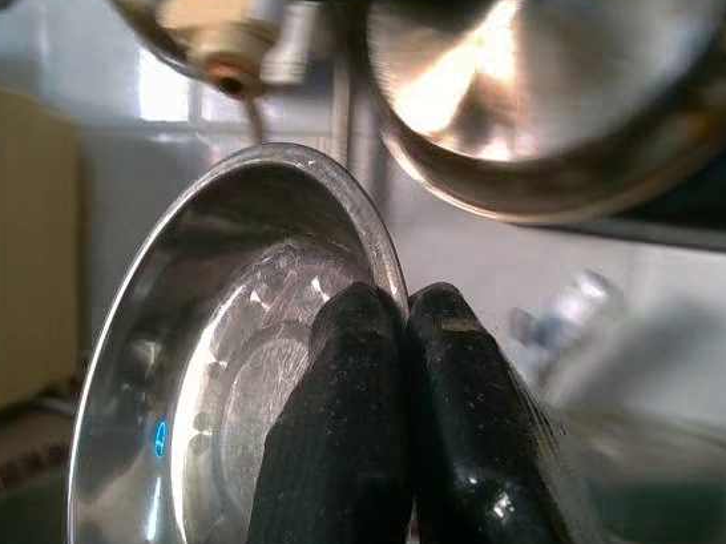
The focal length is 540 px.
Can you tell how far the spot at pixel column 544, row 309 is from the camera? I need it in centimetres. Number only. 40.4
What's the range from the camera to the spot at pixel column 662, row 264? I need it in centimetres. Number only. 37.8
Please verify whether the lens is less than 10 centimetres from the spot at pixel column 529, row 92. No.
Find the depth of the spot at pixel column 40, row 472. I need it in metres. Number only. 0.409
